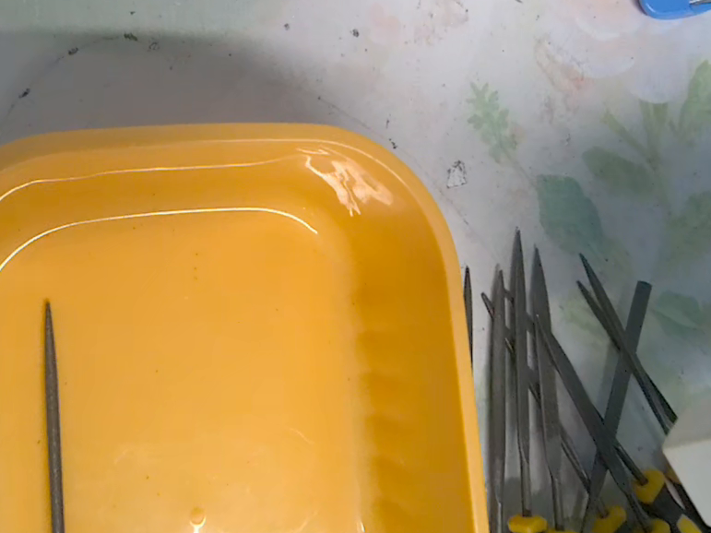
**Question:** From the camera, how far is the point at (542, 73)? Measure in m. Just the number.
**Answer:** 0.300

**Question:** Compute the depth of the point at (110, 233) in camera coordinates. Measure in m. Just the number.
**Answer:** 0.220

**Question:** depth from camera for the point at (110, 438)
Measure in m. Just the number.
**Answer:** 0.221

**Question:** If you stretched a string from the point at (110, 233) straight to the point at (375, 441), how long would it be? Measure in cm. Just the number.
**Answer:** 12.8

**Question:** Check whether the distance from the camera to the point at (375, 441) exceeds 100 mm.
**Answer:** Yes

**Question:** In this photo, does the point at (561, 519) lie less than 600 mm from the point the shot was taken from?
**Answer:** Yes

